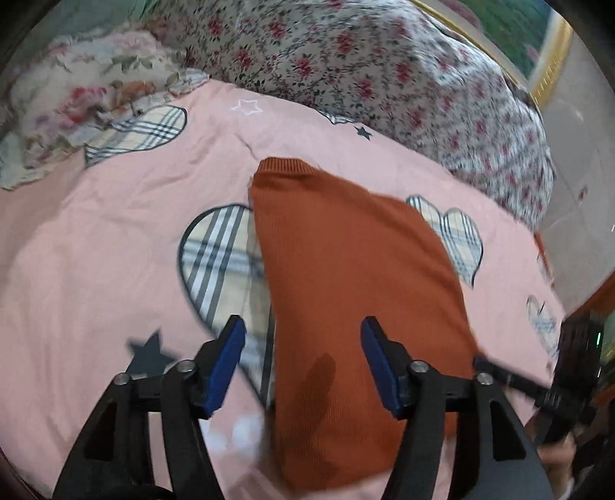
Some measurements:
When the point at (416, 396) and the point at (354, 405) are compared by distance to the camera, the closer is the point at (416, 396).
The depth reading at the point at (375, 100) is 43.3cm.
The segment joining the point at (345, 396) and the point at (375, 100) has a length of 55.4cm.
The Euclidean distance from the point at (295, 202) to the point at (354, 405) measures 20.2cm.
